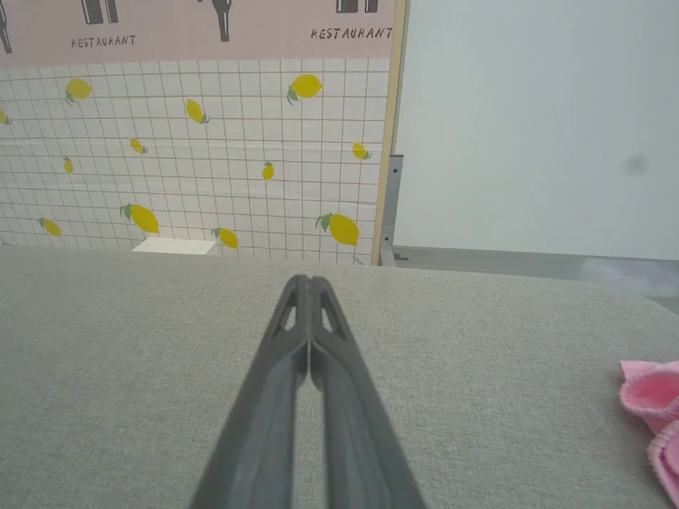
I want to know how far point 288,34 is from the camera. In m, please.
0.750 m
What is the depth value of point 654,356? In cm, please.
33.3 cm
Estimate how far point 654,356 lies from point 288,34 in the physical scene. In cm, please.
80.8 cm
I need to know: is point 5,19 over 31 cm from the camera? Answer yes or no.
yes
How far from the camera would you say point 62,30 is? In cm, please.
74.5 cm
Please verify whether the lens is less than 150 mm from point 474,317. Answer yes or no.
no
